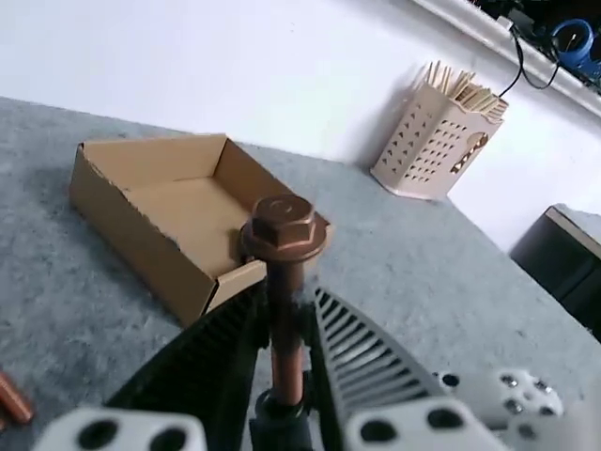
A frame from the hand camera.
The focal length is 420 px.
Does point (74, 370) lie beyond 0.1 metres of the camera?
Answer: Yes
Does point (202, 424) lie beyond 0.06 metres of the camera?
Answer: Yes
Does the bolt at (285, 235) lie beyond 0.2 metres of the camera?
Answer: No
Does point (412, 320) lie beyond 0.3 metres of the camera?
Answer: Yes
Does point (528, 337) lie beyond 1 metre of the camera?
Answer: No
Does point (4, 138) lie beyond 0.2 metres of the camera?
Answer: Yes
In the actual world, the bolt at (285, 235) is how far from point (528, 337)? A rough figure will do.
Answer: Around 0.47 metres.
